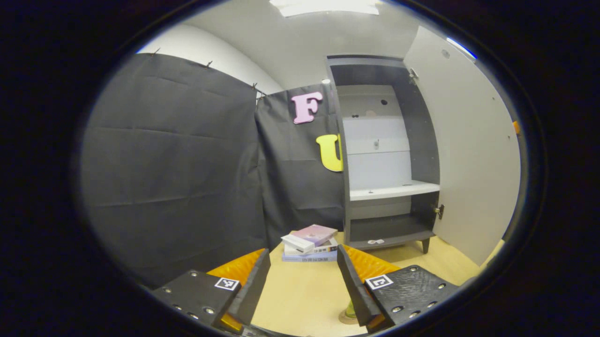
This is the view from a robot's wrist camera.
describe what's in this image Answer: A fisheye view past two gripper jaws shows a small stack of books or boxes on a light wood-coloured surface, an open dark grey cabinet with a white interior, and a black curtain with pink and yellow letters.
Is it the case that the cabinet located at x=384, y=154 lies farther from the camera than the spot at pixel x=252, y=163? Yes or no? Answer: no
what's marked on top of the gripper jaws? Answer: Each one has a square black-and-white fiducial-style tag on it.
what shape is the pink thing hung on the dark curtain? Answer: A capital letter F
